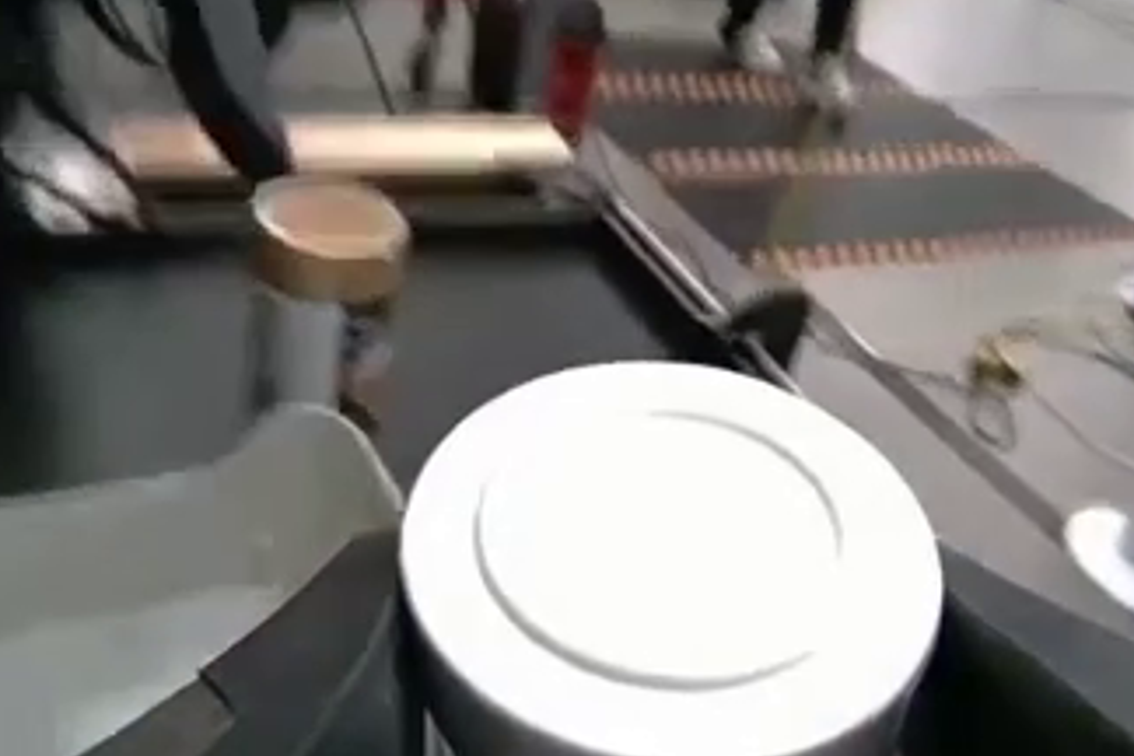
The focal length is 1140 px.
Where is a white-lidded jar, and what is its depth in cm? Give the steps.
Position in the image: (670, 554)
Edge pixels: (414, 616), (936, 616)
Apparent size = 936 - 414 = 522 px
Actual size ≈ 4.0 cm
Distance from the camera = focal length · actual size / apparent size = 1140 · 4.0 / 522 = 8.7 cm
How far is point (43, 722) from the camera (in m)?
0.368
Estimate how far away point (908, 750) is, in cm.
9.6
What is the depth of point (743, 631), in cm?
8.5
